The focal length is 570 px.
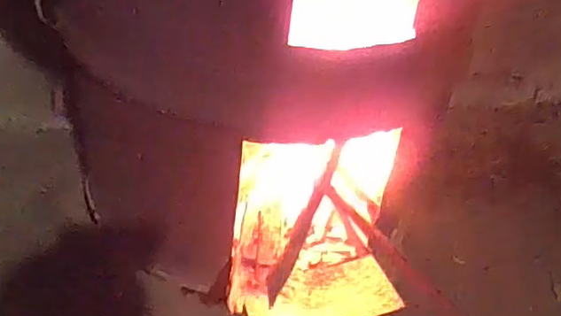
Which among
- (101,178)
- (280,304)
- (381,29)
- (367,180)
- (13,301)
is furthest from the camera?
(101,178)

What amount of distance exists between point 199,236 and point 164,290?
4.71 inches

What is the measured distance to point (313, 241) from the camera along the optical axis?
2.659ft

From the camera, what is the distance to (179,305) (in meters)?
1.009

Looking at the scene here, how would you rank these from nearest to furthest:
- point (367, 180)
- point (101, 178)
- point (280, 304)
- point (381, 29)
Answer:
point (381, 29) < point (280, 304) < point (367, 180) < point (101, 178)

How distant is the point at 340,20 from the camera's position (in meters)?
0.544

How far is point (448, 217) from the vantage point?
1379 millimetres

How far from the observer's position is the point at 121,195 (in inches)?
42.61

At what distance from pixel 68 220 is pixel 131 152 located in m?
0.174

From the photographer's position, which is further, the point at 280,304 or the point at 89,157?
the point at 89,157

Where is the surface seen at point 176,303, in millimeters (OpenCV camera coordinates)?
(-186, 261, 1013)

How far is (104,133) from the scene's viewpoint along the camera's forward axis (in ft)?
3.697

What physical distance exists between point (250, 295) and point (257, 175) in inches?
7.74

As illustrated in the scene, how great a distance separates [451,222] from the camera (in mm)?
1380

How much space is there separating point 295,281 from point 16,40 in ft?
2.874

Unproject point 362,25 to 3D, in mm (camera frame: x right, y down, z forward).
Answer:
(80, -130, 556)

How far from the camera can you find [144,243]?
106.7 cm

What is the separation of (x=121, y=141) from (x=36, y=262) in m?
0.275

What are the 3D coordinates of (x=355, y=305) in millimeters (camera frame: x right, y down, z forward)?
(92, 180, 693)

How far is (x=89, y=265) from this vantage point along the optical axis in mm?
1026

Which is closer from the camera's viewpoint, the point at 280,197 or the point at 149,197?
the point at 280,197

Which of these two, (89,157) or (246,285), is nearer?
(246,285)

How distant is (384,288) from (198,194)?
47.0 cm
